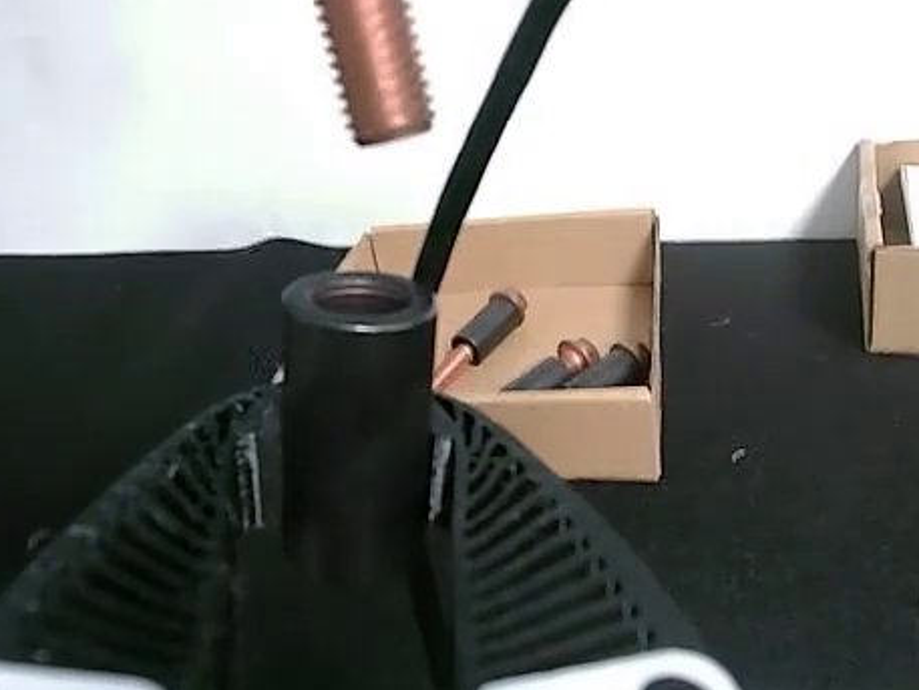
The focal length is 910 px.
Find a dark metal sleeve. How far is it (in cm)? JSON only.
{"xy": [358, 326], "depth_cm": 10.5}
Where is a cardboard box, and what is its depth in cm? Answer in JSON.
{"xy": [586, 270], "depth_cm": 46.7}
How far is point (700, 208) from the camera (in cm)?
48.7
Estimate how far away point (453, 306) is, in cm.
48.2
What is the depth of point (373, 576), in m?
0.115
